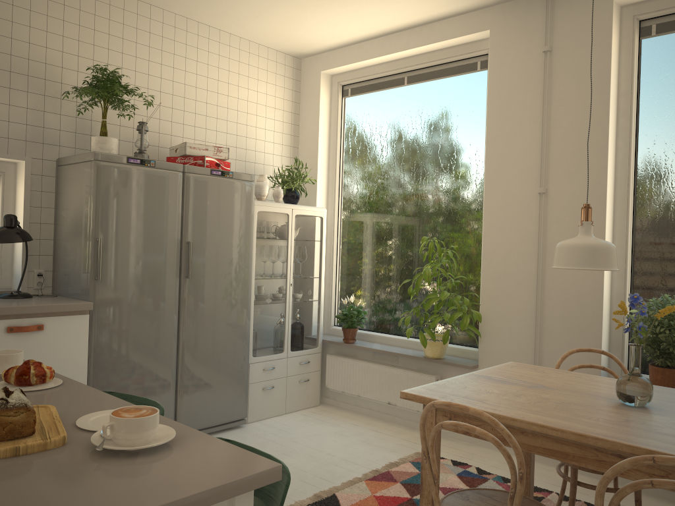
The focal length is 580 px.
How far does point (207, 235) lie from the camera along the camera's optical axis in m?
3.78

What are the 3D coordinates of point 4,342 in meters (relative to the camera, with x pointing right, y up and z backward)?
(-1.63, -0.46, -2.87)

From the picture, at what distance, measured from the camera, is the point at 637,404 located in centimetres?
199

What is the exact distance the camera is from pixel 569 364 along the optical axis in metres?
3.47

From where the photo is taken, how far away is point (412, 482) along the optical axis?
125 inches

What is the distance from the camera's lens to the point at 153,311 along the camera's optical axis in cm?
351

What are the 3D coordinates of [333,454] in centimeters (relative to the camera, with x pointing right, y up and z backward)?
(-3, -127, -359)

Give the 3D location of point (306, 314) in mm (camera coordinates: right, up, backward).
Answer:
(-244, -514, -4555)

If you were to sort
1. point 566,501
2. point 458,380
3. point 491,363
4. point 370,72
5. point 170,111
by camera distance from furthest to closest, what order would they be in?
point 370,72 > point 170,111 > point 491,363 > point 566,501 > point 458,380

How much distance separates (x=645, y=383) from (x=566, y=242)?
54cm

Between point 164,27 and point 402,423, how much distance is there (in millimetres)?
3294

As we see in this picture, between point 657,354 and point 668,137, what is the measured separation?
4.01ft

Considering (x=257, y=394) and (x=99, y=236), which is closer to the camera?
(x=99, y=236)

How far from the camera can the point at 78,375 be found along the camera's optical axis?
3149 millimetres

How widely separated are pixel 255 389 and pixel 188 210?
1395 millimetres

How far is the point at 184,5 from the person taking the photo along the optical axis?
4011 mm

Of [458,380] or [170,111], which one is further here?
[170,111]

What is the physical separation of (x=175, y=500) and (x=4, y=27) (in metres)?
3.37

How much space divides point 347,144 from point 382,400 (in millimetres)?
2107

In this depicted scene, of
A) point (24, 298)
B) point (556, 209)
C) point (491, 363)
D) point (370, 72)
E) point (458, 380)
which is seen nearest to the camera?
point (458, 380)

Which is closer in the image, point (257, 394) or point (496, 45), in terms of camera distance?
point (496, 45)

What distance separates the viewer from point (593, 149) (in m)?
3.40

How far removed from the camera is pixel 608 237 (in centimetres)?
339
